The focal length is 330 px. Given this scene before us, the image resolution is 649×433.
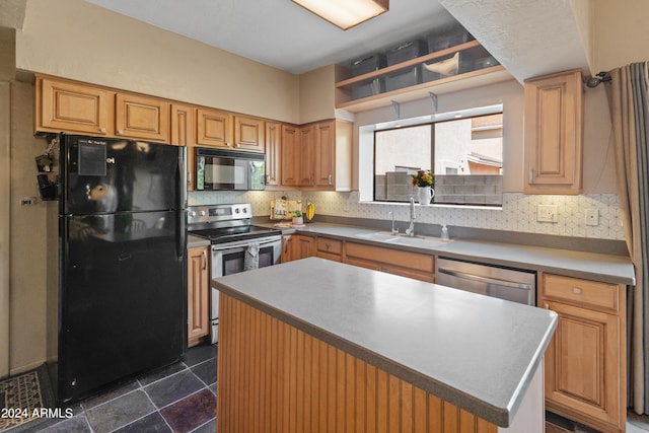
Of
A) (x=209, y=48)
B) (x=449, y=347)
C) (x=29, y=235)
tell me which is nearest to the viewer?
(x=449, y=347)

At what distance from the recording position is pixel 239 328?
144 centimetres

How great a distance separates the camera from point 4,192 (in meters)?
2.44

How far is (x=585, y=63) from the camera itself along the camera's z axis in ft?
6.66

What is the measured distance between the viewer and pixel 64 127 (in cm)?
234

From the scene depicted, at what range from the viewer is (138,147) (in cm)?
232

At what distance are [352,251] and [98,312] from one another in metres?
1.99

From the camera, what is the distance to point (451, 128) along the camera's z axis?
10.8 feet

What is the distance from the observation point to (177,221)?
100 inches

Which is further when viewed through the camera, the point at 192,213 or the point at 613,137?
the point at 192,213

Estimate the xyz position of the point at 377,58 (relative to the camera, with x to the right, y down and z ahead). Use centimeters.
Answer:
(52, -153, 322)

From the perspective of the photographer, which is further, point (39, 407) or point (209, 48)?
point (209, 48)

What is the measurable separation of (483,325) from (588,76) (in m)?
2.15

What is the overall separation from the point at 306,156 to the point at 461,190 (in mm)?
1756

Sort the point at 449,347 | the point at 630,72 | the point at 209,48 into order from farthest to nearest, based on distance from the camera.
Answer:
the point at 209,48
the point at 630,72
the point at 449,347

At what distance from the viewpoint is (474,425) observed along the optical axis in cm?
76

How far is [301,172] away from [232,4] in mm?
1919

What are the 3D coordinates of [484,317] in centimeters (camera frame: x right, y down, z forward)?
(55, 35, 114)

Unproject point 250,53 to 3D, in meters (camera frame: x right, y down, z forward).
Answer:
(-0.73, -1.63, 3.32)

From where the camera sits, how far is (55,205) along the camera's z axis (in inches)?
84.0

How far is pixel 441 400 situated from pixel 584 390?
1721mm

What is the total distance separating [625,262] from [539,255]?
1.48 feet

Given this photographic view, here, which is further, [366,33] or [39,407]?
[366,33]
